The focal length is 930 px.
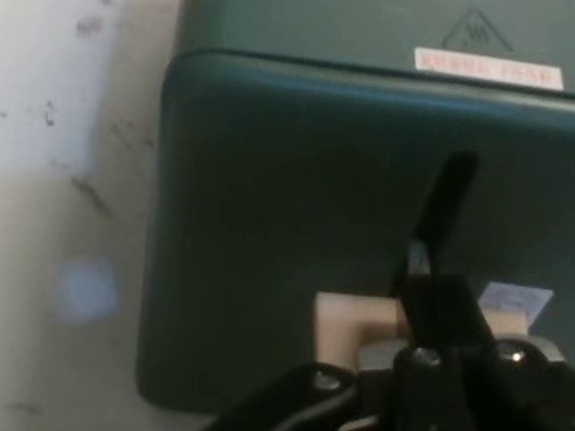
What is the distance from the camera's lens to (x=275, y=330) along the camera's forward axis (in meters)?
0.25

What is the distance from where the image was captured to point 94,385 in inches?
11.90

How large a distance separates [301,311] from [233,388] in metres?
0.05

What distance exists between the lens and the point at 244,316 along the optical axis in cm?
24.5

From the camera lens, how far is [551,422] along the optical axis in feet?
0.39

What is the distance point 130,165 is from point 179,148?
168 mm

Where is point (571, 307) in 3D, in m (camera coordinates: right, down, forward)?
(0.070, 0.023, 0.235)

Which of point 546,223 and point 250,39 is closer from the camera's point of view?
point 250,39

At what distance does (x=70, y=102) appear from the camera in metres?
0.37

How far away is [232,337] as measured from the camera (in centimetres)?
25.5

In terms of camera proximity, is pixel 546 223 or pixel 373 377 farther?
pixel 546 223

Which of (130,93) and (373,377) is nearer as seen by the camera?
(373,377)

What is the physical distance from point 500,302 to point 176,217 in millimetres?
83

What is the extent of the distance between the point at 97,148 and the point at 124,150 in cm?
1.0

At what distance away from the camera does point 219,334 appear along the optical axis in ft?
0.83

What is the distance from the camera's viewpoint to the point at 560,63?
193mm

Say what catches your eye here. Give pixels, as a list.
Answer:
- knob [353, 330]

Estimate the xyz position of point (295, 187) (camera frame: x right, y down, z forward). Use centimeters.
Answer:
(0.2, -0.6, 20.1)
